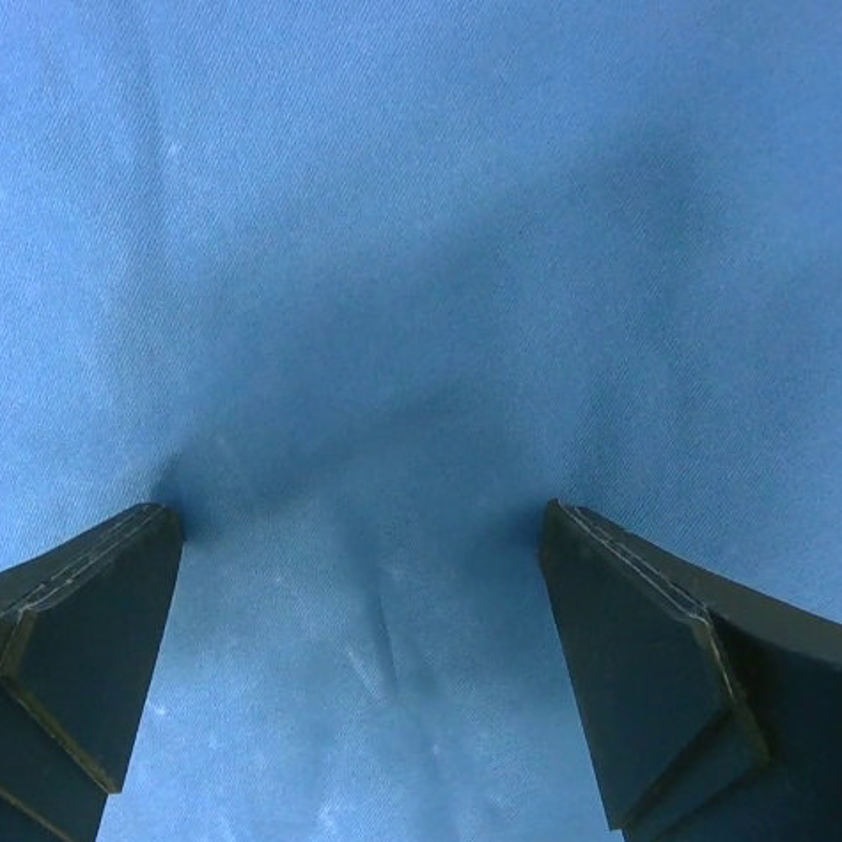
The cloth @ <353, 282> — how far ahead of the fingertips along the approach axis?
I'd say 27 mm.
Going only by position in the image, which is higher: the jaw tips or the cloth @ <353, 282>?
The cloth @ <353, 282> is higher in the image.
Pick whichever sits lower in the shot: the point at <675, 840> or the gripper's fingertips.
In the shot, the point at <675, 840> appears lower than the gripper's fingertips.
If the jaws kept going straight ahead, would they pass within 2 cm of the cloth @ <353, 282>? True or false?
False.
